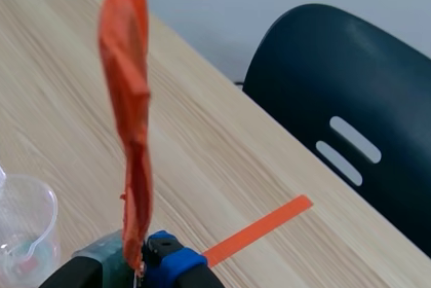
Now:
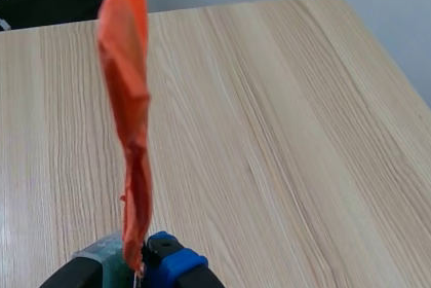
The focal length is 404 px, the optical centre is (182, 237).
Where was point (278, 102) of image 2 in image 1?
[55, 41]
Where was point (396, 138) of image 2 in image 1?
[149, 47]
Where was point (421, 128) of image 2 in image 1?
[165, 37]
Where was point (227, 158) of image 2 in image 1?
[23, 87]
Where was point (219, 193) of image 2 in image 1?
[22, 111]
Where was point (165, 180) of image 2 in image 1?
out of view
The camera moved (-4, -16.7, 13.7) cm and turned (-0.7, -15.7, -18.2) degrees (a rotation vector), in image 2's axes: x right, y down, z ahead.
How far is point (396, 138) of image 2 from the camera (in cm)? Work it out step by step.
Same point in image 1: (149, 47)
Lens distortion: small
Corrected for the turn = (149, 47) rotated by (0.7, 15.7, 18.2) degrees = (324, 51)
Parallax in y = 51 - 138 = -87 px
Pixels from centre = 51 - 237 = -186 px
Depth = (focal length * move down - pixels from centre * move ahead) / parallax = (404 * (-16.7) - (-186) * 13.7) / (-87) = (-6746.8 - (-2548.2)) / (-87) = -4198.6 / (-87) = 48.3 cm
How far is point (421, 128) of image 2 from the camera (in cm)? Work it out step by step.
Same point in image 1: (165, 37)
Lens distortion: small
Corrected for the turn = (165, 37) rotated by (0.7, 15.7, 18.2) degrees = (345, 44)
Parallax in y = 44 - 128 = -84 px
Pixels from centre = 44 - 237 = -193 px
Depth = (focal length * move down - pixels from centre * move ahead) / parallax = (404 * (-16.7) - (-193) * 13.7) / (-84) = (-6746.8 - (-2644.1)) / (-84) = -4102.7 / (-84) = 48.8 cm
